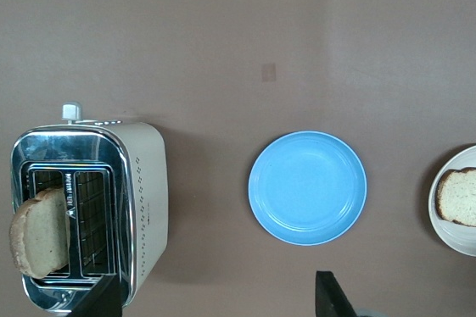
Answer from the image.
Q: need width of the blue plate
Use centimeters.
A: 19.8
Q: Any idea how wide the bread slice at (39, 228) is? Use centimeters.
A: 7.3
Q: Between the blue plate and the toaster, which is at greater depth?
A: blue plate
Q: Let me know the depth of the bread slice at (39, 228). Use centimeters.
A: 39.1
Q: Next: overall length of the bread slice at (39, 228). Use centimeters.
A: 10.3
